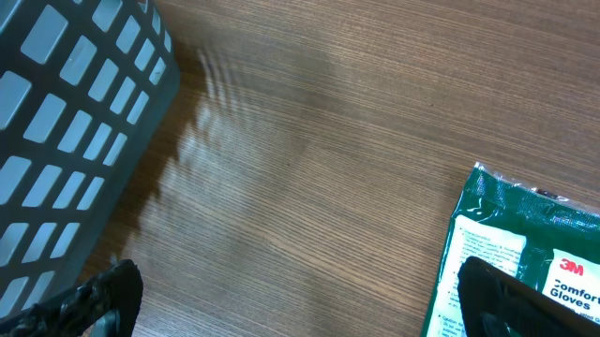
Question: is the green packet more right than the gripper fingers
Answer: yes

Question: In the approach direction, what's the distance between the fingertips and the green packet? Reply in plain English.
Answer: Approx. 12.0 centimeters.

